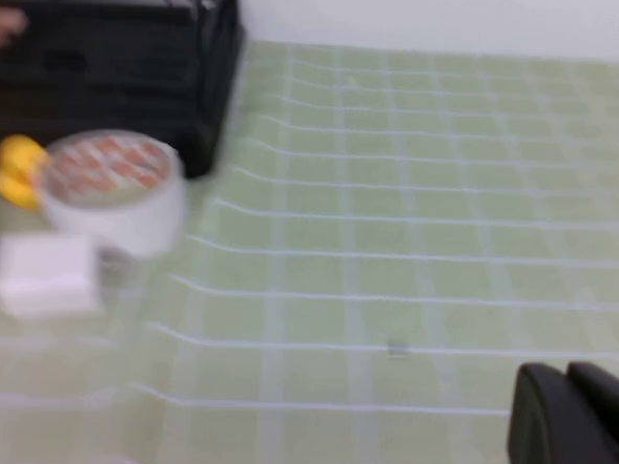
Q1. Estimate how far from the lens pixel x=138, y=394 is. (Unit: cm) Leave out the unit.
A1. 34

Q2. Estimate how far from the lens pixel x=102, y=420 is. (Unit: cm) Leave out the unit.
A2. 33

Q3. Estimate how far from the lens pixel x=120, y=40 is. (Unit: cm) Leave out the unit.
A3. 62

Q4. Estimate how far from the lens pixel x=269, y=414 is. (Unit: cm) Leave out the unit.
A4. 34

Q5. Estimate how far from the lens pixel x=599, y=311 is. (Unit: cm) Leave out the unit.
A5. 41

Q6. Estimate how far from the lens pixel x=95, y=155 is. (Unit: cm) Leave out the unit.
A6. 46

